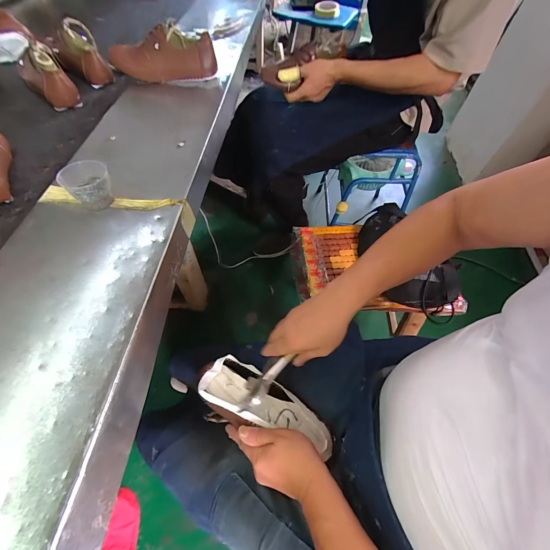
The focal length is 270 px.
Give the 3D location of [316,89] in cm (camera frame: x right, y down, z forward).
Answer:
(10.6, -47.2, 69.7)

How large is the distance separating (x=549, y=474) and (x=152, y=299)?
15.42 inches

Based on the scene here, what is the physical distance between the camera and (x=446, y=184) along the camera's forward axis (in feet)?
4.740

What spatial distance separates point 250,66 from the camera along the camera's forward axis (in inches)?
74.19

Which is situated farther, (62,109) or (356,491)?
(62,109)

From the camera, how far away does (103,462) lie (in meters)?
0.270

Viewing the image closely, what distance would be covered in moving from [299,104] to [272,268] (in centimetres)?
59.6

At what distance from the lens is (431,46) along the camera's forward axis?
0.543 meters

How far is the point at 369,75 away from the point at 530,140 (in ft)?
2.998

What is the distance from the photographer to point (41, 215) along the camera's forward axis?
0.416 metres

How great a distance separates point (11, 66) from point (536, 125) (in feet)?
5.690

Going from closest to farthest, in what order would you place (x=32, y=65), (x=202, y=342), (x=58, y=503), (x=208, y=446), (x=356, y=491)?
1. (x=58, y=503)
2. (x=356, y=491)
3. (x=208, y=446)
4. (x=32, y=65)
5. (x=202, y=342)

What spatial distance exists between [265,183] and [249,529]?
31.02 inches

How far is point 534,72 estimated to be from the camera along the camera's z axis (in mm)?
858

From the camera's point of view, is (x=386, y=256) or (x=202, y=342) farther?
(x=202, y=342)

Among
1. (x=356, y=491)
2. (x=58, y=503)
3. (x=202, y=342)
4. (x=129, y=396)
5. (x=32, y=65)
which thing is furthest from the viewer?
(x=202, y=342)

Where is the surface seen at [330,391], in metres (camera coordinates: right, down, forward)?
(0.089, 0.186, 0.438)

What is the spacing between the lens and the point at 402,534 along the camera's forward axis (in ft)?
0.910

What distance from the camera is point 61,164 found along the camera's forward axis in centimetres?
52.2

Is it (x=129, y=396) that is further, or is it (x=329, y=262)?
(x=329, y=262)

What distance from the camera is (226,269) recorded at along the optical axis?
111.3 cm

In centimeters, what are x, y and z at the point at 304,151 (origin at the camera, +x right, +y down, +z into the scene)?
(8.3, -35.0, 77.8)

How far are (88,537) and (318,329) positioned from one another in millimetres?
306
